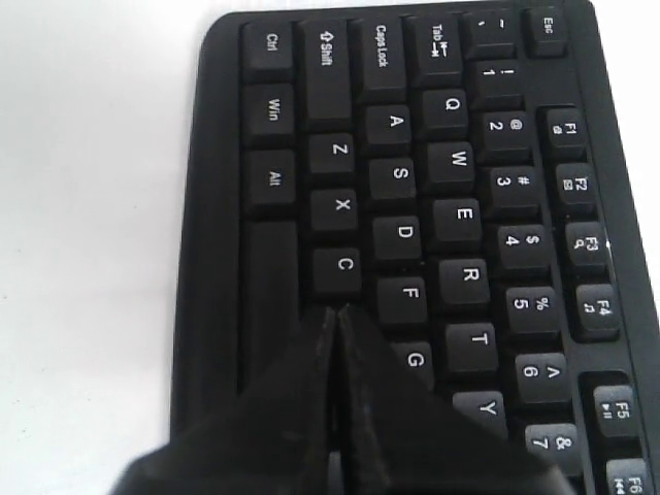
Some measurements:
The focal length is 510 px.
Would the gripper have to move left or right to meet the space bar?
The space bar? left.

Along the gripper's pointing direction, would the space bar lie beyond a 2 cm advance?
Yep.

